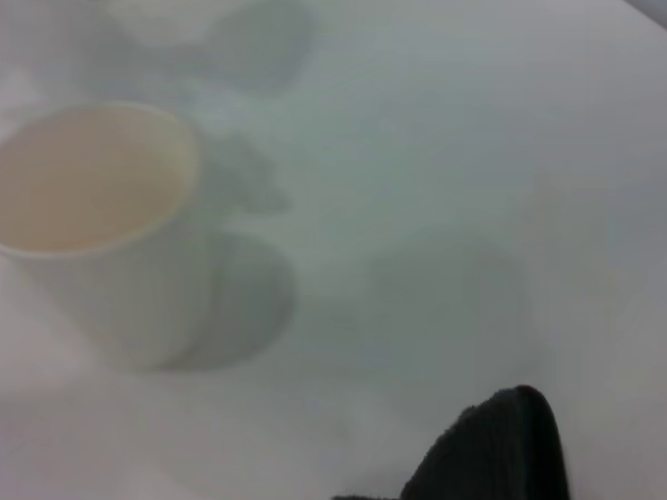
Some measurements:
further back: the spot at (301,100) or the spot at (183,149) = spot at (301,100)
further back: the spot at (586,419) or the spot at (250,15) = spot at (250,15)
lens-to-spot at (472,364) distance (centimeters) = 26.1
the spot at (210,335) camera depth (centimeters) = 27.7
estimated depth of the spot at (189,323) (centimeters) = 25.3
spatial distance the spot at (250,15) to the spot at (210,335) (centimeters) = 23.5
